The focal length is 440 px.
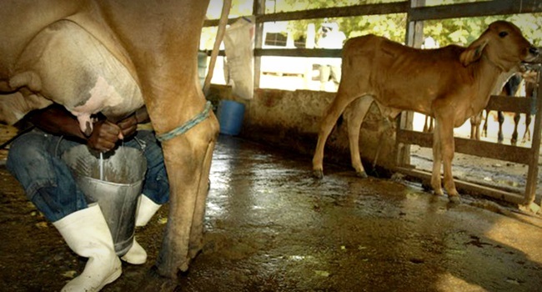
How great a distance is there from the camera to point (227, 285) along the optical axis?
83.8 inches

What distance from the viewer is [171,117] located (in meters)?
1.96

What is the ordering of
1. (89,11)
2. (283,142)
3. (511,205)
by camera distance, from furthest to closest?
(283,142) > (511,205) > (89,11)

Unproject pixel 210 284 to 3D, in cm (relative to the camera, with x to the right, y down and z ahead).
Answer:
(-29, 67, 213)

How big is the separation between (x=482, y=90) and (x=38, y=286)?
164 inches

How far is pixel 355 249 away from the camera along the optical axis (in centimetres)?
276

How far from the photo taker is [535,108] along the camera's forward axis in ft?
13.8

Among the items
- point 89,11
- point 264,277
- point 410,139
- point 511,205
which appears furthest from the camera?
point 410,139

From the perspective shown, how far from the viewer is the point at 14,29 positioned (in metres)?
1.71

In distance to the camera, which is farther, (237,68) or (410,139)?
(237,68)

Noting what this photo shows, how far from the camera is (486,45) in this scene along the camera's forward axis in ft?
14.4

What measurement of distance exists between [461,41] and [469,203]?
677 cm

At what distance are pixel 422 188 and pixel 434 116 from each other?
796 mm

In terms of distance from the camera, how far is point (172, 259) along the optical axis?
6.77 feet

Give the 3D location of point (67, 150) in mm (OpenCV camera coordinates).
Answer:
(-936, 21, 2033)

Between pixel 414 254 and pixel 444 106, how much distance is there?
2209 millimetres

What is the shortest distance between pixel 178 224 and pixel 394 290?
1.12 meters

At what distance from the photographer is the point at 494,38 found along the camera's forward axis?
433 centimetres

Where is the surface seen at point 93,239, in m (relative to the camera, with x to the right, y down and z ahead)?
(-0.77, 0.41, 1.91)

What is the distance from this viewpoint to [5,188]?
11.4ft

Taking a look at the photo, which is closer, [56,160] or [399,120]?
[56,160]

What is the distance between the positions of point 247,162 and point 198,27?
3.58 m

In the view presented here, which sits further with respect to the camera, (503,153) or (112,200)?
(503,153)
